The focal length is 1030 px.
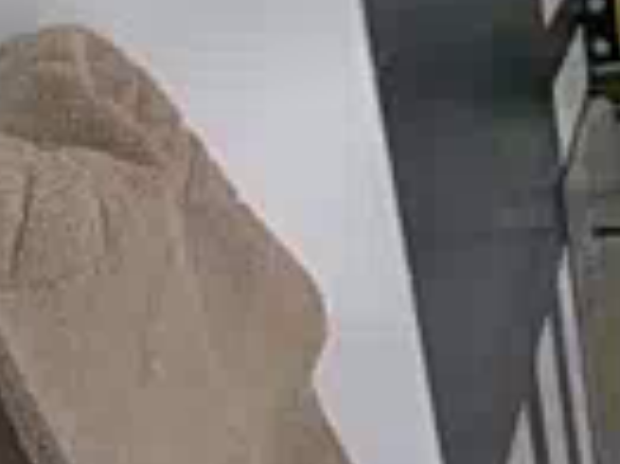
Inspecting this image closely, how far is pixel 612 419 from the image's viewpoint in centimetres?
763.6

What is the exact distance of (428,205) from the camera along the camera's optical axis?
3778mm

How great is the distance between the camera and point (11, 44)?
0.988 feet

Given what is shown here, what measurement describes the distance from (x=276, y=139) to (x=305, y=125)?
0.038m

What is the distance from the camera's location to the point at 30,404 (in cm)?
27.5

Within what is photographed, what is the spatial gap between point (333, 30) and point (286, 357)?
20.9cm

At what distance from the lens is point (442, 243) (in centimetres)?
393.1

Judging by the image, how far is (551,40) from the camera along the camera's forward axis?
262.93 inches

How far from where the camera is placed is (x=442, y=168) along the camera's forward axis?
13.103ft

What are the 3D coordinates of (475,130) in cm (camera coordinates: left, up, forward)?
(-72.9, 45.6, 453.9)

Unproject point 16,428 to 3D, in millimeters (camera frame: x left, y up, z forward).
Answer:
(80, -53, 284)

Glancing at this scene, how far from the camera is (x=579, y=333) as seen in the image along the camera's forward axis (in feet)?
22.361

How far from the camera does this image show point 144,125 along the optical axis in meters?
0.328

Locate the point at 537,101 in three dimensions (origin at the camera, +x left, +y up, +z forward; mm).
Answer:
(-1331, 772, 6023)
